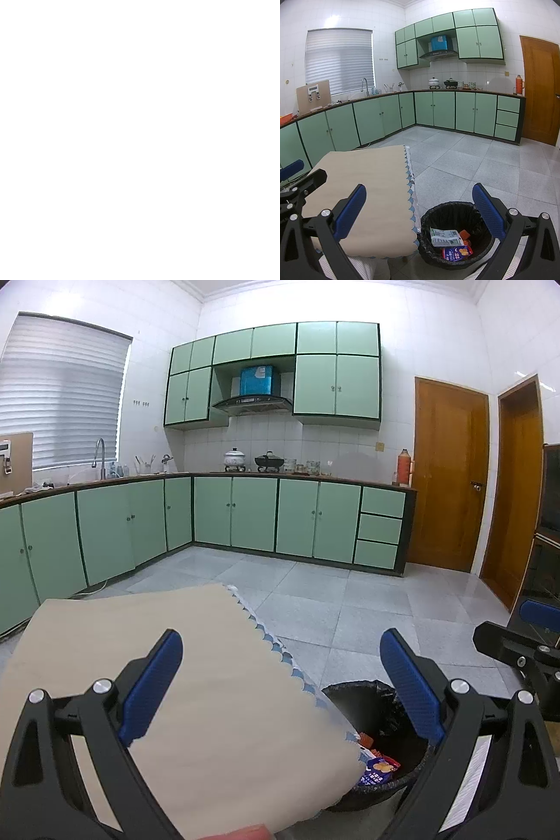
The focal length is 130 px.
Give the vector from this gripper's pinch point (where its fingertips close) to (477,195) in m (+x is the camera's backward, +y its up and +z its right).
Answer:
(0.019, -0.008, 0.053)

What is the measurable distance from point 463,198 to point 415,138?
1474 millimetres

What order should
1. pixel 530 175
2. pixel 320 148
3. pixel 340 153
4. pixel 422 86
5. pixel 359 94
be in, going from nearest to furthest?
pixel 340 153
pixel 530 175
pixel 320 148
pixel 359 94
pixel 422 86

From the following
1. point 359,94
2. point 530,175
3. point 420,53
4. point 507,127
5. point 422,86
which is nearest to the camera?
point 530,175

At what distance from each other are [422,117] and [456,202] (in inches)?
92.72

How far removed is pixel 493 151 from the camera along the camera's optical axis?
65.27 inches

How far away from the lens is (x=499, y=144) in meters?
1.838

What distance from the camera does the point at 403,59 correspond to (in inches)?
105.61

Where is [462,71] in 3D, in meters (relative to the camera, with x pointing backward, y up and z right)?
(-2.414, 1.450, 0.897)

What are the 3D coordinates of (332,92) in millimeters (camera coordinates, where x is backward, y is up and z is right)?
(-1884, 868, -1548)

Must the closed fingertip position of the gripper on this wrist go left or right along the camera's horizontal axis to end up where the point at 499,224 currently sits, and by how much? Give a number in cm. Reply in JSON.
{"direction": "right", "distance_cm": 5.5}

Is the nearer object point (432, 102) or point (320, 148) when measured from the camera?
point (320, 148)

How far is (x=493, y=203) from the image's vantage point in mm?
83

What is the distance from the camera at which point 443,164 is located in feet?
4.843

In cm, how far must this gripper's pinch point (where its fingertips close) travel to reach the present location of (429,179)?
117.8

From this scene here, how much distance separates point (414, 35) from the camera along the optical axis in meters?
2.267

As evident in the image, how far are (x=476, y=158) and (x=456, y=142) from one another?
1.732 ft

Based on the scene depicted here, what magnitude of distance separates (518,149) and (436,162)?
135.0 centimetres

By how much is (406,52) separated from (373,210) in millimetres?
3167

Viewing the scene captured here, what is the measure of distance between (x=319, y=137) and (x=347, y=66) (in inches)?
57.90

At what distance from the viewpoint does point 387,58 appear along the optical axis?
2.617 meters

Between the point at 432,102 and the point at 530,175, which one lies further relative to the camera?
the point at 432,102

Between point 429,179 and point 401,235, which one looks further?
point 429,179

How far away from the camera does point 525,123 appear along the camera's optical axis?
76.96 inches

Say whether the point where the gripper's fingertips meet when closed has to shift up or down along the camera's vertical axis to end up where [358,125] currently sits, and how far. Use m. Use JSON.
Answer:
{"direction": "up", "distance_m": 0.284}

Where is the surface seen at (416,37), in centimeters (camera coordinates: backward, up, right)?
(-226.1, 225.2, -7.9)

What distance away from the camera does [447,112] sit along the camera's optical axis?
2.415 metres
